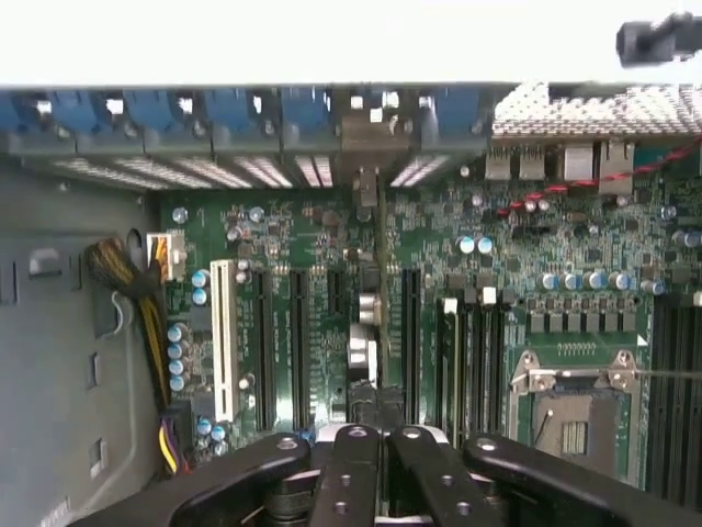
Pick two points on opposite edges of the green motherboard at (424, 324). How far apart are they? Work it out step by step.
Real span: about 26.2 cm
Edges: (188, 330), (652, 320)
Span in pixels = sqrt((652 - 188)^2 + (330 - 320)^2) = 464 px
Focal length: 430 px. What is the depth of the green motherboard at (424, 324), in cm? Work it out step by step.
Distance = focal length * real span / span in pixels = 430 * 26.2 / 464 = 24.3 cm
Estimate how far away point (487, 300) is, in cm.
22.2
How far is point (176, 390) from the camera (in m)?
0.235
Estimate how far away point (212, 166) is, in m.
0.155
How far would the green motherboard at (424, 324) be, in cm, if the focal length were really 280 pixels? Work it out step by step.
Distance = focal length * real span / span in pixels = 280 * 26.2 / 464 = 15.8 cm
